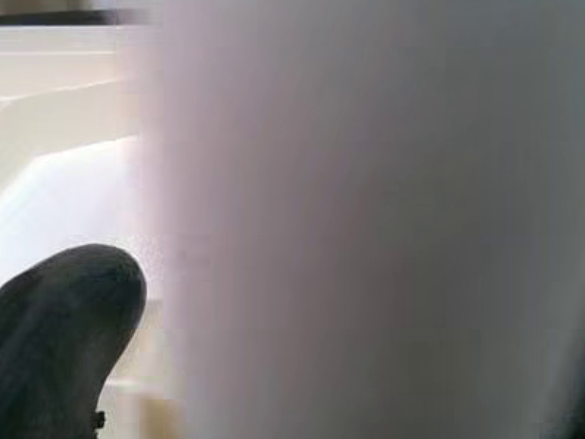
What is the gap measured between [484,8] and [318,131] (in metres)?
0.015

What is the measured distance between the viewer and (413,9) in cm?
4.3

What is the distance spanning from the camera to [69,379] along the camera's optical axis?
6.8 cm

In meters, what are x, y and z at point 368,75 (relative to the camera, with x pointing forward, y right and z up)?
(0.046, 0.006, 0.011)

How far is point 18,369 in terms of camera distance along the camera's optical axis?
0.062 metres

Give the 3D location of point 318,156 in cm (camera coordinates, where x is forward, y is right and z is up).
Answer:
(4.9, 0.2, 0.5)

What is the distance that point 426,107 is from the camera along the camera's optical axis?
47 mm

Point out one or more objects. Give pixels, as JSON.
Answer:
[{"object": "leg", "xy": [377, 228]}]

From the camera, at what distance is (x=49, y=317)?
69 millimetres

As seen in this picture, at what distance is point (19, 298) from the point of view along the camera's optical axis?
0.233ft

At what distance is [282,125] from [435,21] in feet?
0.047

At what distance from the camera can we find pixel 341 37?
0.045m

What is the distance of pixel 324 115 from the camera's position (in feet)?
0.157
